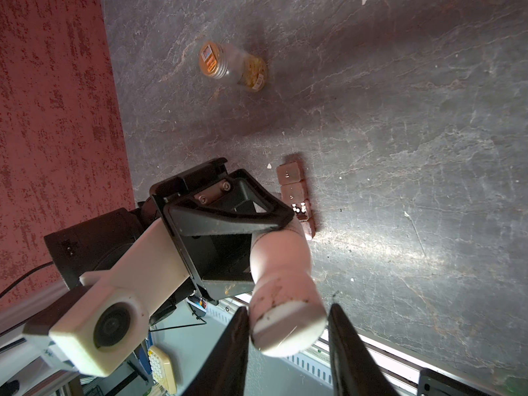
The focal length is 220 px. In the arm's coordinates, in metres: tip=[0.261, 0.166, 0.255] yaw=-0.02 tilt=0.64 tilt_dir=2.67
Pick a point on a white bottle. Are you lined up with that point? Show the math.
White bottle: pixel (288, 314)
Where the gripper would land if lowered vertically: (283, 319)
Offset right in the image ≈ 0.006 m
Offset up in the image ≈ 0.009 m
Image right, in the arm's axes = (cos(yaw), sin(yaw)) = (cos(-0.02), sin(-0.02)) = (1.000, -0.020)
Image up, in the arm's axes = (-sin(yaw), cos(yaw)) = (0.020, 1.000)
Move = offset right × image right + offset up × image up = 0.006 × (1.000, -0.020) + 0.009 × (0.020, 1.000) = (0.006, 0.009) m
Target = tip + move = (0.261, 0.166) + (0.006, 0.009) = (0.267, 0.175) m
Length of the move = √(0.006² + 0.009²) = 0.011 m
Lined up (within 0.02 m)? 0.011 < 0.02, so yes
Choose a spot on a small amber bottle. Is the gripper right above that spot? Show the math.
Small amber bottle: pixel (226, 63)
Where the gripper would land if lowered vertically: (283, 319)
Offset right in the image ≈ -0.188 m
Offset up in the image ≈ 0.163 m
Image right, in the arm's axes = (cos(yaw), sin(yaw)) = (cos(-0.02), sin(-0.02)) = (1.000, -0.020)
Image up, in the arm's axes = (-sin(yaw), cos(yaw)) = (0.020, 1.000)
Move = offset right × image right + offset up × image up = -0.188 × (1.000, -0.020) + 0.163 × (0.020, 1.000) = (-0.185, 0.167) m
Target = tip + move = (0.261, 0.166) + (-0.185, 0.167) = (0.076, 0.333) m
Length of the move = √((-0.185)² + 0.167²) = 0.249 m
Lined up (within 0.02 m)? 0.249 ≥ 0.02, so no
